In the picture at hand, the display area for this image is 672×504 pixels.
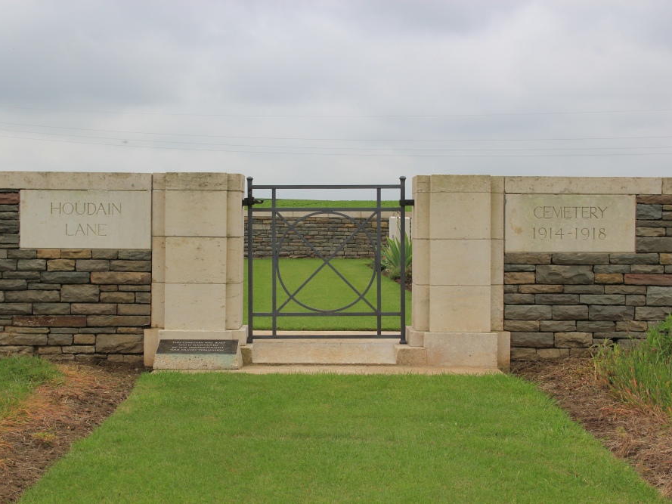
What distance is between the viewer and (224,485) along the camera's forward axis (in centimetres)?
399

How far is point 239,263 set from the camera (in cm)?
704

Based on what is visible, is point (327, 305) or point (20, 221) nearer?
point (20, 221)

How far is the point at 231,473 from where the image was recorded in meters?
4.17

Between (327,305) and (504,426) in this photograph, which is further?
(327,305)

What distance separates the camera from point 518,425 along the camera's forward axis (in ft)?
16.9

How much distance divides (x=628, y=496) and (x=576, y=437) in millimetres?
987

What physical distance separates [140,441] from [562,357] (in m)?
4.50

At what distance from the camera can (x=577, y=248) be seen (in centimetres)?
718

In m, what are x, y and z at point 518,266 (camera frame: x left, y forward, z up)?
(-1.92, 7.14, -0.15)

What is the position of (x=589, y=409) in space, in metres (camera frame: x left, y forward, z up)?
(-2.08, 5.59, -1.30)

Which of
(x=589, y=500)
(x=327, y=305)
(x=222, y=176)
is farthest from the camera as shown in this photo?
(x=327, y=305)

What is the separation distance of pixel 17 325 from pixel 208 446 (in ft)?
11.5

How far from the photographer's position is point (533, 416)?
5.36 metres

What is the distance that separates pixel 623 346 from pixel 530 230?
1.56m

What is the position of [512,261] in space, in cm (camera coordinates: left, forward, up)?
(-186, 714, -10)

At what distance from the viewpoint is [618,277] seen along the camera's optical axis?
718 cm

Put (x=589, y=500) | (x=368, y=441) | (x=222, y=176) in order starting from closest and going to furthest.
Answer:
1. (x=589, y=500)
2. (x=368, y=441)
3. (x=222, y=176)

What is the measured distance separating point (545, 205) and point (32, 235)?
5.37m

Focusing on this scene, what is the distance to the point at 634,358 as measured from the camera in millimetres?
6076

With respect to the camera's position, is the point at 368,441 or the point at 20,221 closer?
the point at 368,441

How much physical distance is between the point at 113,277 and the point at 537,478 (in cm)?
468

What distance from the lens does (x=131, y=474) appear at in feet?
13.6
